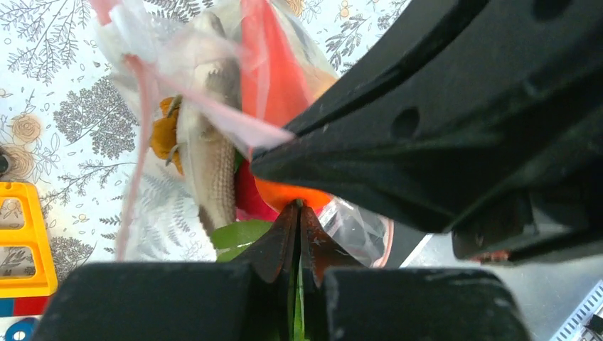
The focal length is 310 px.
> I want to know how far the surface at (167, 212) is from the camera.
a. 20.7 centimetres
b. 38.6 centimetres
b
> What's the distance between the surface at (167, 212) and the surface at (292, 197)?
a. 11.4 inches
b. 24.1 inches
a
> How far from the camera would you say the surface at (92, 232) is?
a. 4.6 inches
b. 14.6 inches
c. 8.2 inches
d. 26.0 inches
b
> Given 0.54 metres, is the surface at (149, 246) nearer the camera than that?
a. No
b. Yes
b
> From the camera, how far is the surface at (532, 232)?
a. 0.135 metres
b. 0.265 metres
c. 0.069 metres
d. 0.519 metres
c
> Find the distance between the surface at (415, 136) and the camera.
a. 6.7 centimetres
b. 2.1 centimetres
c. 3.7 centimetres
a
